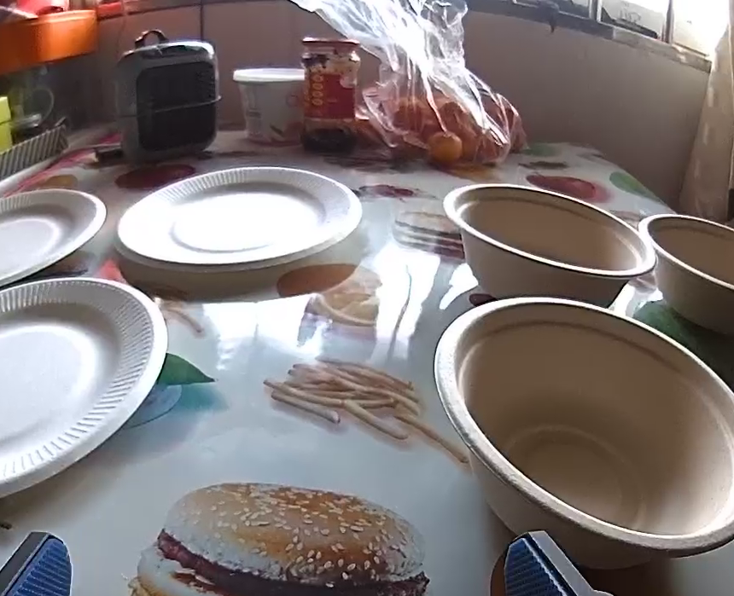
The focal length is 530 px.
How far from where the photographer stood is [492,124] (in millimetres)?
594

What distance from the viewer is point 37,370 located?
0.722 ft

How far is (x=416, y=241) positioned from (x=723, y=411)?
0.243m

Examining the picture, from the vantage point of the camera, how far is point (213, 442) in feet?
0.630

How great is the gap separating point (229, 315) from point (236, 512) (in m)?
0.130

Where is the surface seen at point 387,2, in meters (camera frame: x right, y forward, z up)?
(0.039, 0.581, 0.370)

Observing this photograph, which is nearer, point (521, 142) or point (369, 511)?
point (369, 511)

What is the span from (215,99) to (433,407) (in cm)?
47.2

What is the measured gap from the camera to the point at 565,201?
34.1 cm

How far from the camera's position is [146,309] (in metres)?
0.250

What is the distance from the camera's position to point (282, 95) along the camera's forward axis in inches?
22.92

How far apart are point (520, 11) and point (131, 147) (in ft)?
1.992

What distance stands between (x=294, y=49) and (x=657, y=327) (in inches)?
27.30

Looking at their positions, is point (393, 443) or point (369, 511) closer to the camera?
point (369, 511)

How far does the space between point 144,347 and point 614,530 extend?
0.204 m

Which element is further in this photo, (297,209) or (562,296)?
(297,209)

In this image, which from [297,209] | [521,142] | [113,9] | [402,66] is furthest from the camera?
[113,9]

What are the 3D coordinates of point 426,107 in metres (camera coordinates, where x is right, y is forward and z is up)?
(0.072, 0.569, 0.218)

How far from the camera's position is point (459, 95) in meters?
0.580

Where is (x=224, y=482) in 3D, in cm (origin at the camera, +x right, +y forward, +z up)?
(-5.1, 17.6, -6.6)

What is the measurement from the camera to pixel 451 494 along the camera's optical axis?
182 mm

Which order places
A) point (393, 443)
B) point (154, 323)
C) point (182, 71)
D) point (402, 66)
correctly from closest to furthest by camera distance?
point (393, 443), point (154, 323), point (182, 71), point (402, 66)

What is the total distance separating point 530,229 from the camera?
345 mm
